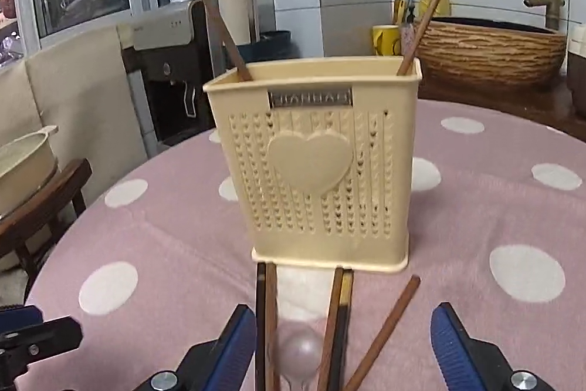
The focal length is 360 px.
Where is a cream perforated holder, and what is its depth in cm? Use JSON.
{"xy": [318, 136], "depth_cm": 22.5}
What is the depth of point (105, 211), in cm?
39.7
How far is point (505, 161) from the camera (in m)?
0.433
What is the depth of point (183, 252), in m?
0.322
